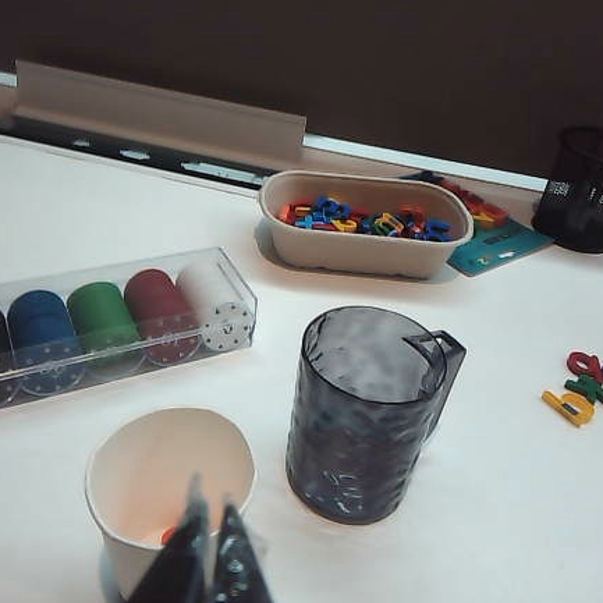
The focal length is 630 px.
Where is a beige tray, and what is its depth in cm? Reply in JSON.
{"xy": [308, 248], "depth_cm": 54.0}
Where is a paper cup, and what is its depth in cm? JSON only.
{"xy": [141, 470], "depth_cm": 30.7}
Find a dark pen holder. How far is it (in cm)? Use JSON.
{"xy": [592, 185], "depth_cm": 60.6}
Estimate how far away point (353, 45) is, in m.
0.70
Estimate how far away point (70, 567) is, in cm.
32.1
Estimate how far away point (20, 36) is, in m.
0.80
